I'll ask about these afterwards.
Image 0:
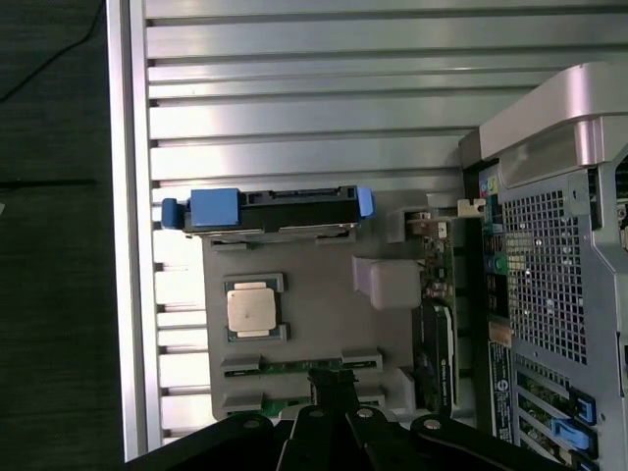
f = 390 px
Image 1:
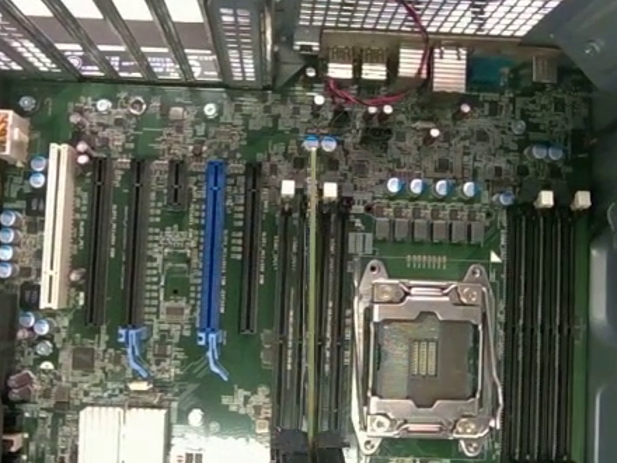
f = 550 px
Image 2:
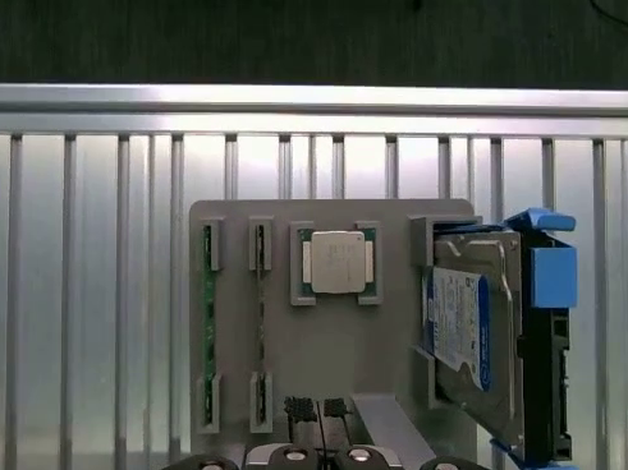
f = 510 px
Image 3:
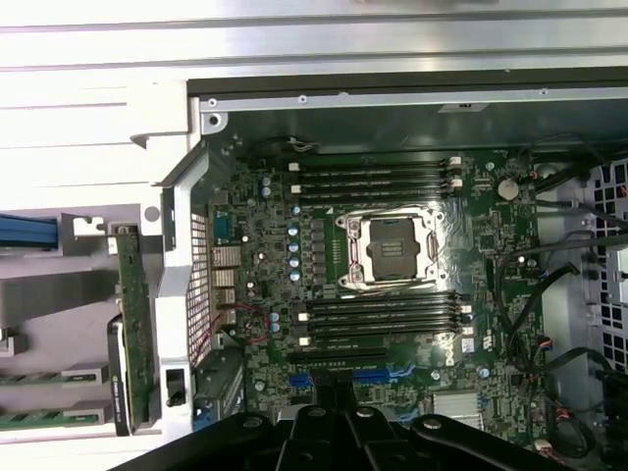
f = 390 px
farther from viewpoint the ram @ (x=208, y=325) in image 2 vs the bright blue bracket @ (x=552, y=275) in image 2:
the ram
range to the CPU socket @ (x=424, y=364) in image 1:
29.5 centimeters
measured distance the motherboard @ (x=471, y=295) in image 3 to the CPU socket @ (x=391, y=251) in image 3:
8.6 centimeters
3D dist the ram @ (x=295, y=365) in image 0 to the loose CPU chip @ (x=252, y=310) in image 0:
6.6 centimeters
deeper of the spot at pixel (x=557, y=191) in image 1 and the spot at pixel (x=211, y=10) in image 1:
the spot at pixel (x=557, y=191) in image 1
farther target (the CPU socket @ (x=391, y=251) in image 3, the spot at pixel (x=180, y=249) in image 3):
the CPU socket @ (x=391, y=251) in image 3
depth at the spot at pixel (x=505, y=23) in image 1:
25.9 centimeters
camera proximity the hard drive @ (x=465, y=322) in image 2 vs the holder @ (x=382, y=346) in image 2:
the hard drive
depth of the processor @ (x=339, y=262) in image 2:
35.4 centimeters
